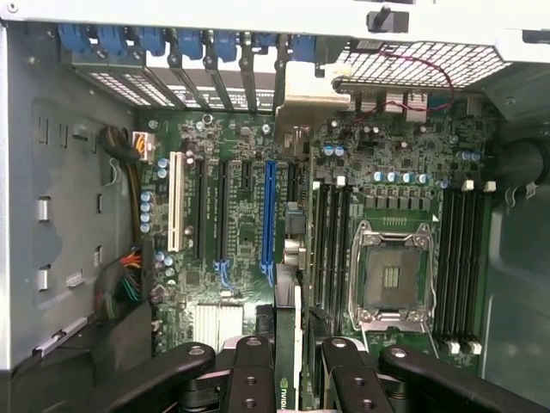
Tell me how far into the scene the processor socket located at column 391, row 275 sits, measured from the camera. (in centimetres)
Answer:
31.1
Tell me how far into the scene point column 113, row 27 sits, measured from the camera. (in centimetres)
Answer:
17.1
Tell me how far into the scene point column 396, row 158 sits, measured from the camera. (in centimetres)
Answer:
30.6
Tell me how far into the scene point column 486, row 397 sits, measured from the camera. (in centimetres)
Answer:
7.8
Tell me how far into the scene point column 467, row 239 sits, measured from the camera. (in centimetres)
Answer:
30.9
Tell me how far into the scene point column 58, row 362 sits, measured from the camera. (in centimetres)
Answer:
18.1
